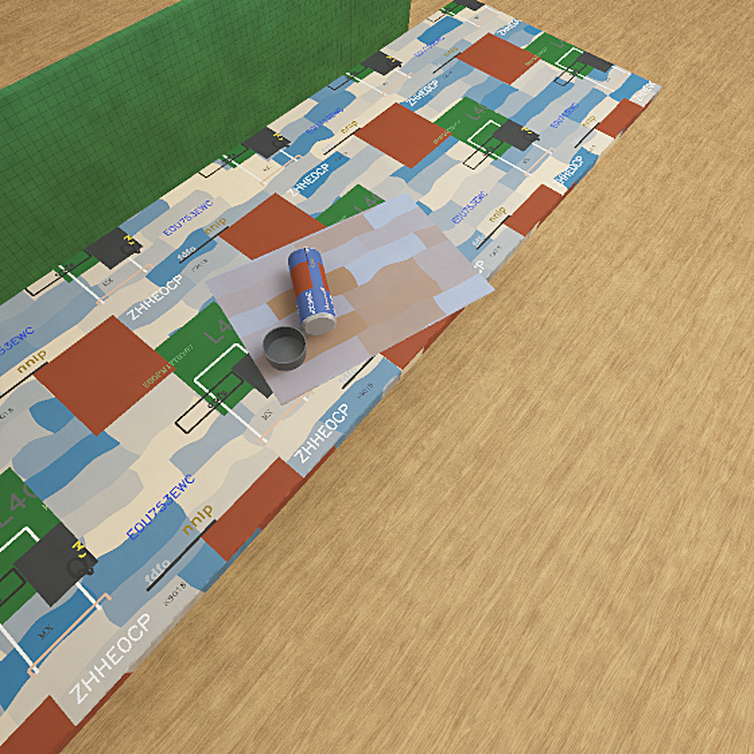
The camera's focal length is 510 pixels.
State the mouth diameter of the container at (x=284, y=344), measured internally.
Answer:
6 centimeters.
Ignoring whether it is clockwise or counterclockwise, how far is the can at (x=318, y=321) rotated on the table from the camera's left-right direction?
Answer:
76°.
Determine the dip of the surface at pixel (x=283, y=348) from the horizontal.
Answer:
0°.
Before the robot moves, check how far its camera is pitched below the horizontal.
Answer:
62°.
